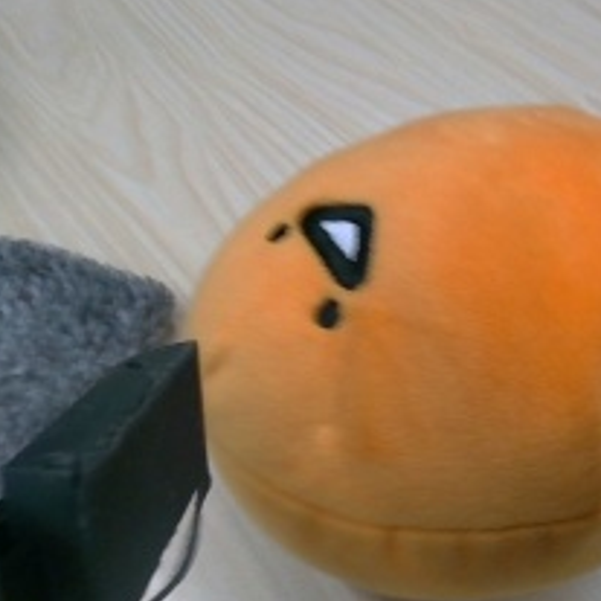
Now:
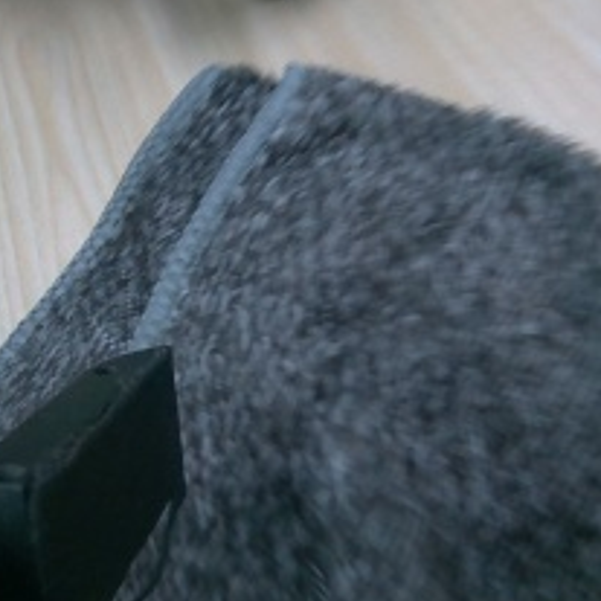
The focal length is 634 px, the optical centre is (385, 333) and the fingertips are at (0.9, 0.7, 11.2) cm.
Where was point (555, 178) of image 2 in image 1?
[44, 273]
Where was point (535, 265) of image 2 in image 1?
[27, 330]
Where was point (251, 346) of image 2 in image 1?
out of view
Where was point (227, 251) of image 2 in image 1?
out of view
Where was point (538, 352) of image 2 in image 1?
[20, 384]
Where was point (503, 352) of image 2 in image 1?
out of view
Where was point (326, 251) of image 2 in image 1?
out of view
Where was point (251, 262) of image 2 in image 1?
out of view
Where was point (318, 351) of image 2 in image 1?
out of view
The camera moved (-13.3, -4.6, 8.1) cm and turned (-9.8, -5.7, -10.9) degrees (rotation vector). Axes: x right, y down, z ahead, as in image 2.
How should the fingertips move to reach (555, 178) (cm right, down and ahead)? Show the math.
In image 1: (44, 273)
Lens distortion: small
Corrected for the turn = (44, 273) rotated by (9.8, 5.7, 10.9) degrees = (137, 109)
Disparity in x = 137 - 555 = -418 px
Pixels from centre = 137 - 385 = -248 px
Depth = (focal length × move right - pixels from centre × move ahead) / disparity = (634 × (-13.3) - (-248) × 8.1) / (-418) = (-8432.2 - (-2008.8)) / (-418) = -6423.4 / (-418) = 15.4 cm
Right of the camera = (x - centre x) × depth / focal length = (555 - 385) × 15.4 / 634 = 4.1 cm
Down from the camera = (y - centre y) × depth / focal length = (178 - 333) × 15.4 / 634 = -3.8 cm
Offset = (right, down, depth) - fingertips = (4.1, -3.8, 15.4) - (0.9, 0.7, 11.2) = (3.2, -4.5, 4.2) cm
Between the fingers? no
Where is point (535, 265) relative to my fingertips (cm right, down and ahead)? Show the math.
In image 1: (27, 330)
Lens distortion: small
Corrected for the turn = (27, 330) rotated by (9.8, 5.7, 10.9) degrees = (115, 163)
Disparity in x = 115 - 535 = -420 px
Pixels from centre = 115 - 385 = -270 px
Depth = (focal length × move right - pixels from centre × move ahead) / disparity = (634 × (-13.3) - (-270) × 8.1) / (-420) = (-8432.2 - (-2187)) / (-420) = -6245.2 / (-420) = 14.9 cm
Right of the camera = (x - centre x) × depth / focal length = (535 - 385) × 14.9 / 634 = 3.5 cm
Down from the camera = (y - centre y) × depth / focal length = (265 - 333) × 14.9 / 634 = -1.6 cm
Offset = (right, down, depth) - fingertips = (3.5, -1.6, 14.9) - (0.9, 0.7, 11.2) = (2.6, -2.3, 3.7) cm
Between the fingers? no
